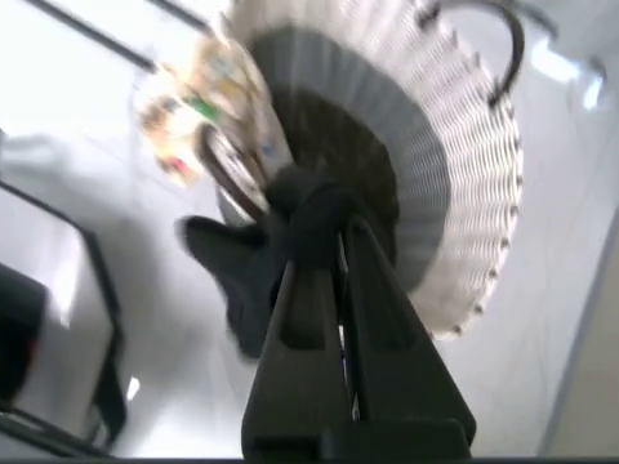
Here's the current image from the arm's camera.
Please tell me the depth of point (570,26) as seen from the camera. 106.9 centimetres
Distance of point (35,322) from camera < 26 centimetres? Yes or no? no
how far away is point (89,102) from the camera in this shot 84.1 centimetres
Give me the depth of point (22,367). 55.2 centimetres
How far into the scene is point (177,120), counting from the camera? 43.4 centimetres
